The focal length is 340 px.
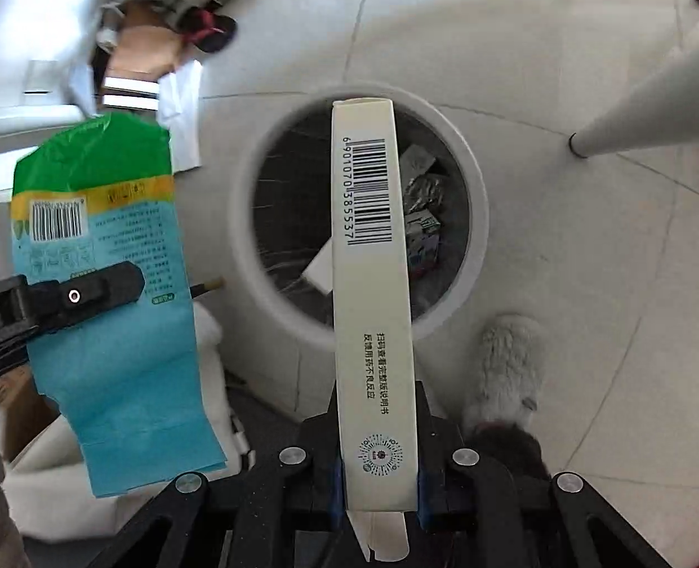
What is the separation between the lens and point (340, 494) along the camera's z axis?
0.241 ft

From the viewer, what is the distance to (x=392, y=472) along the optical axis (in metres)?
0.080

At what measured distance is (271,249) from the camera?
367mm

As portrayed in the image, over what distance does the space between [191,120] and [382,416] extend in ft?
2.473

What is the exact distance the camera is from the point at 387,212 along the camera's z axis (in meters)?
0.092

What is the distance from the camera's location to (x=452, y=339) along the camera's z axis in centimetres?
55.0

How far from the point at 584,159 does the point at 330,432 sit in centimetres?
53.3

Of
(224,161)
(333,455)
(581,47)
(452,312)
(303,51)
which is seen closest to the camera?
(333,455)

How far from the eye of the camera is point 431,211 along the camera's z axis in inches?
15.26

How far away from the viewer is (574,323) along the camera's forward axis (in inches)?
18.37

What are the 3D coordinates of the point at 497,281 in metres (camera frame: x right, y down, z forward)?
(0.232, -0.005, 0.503)

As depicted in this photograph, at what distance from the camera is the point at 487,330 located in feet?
1.600

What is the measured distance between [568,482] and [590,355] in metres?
0.542

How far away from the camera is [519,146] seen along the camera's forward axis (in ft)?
1.456

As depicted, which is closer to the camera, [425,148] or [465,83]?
[425,148]

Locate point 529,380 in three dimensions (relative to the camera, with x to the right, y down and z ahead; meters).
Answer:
(0.270, 0.143, 0.451)

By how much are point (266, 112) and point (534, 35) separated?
1.627 feet

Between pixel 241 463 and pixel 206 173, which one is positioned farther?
pixel 206 173

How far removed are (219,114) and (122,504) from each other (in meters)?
0.722

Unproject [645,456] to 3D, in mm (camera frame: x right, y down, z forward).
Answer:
(608, 353, 441)

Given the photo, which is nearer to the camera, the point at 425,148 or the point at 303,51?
the point at 425,148

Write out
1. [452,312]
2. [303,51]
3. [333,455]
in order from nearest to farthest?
[333,455] → [452,312] → [303,51]

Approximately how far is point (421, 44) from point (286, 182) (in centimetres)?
34.8
